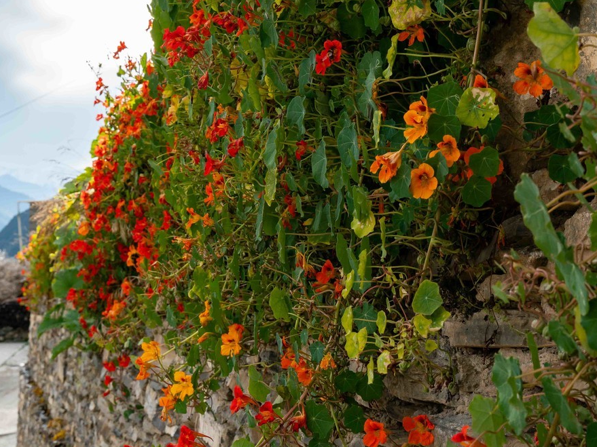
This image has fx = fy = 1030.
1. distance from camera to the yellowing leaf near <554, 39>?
3.2 feet
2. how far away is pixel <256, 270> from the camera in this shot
6.0 feet
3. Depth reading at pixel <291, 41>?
5.2 feet
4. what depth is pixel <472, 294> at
4.3 feet
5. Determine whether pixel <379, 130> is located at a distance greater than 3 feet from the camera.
yes
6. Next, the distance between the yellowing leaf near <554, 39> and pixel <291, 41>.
2.2 feet
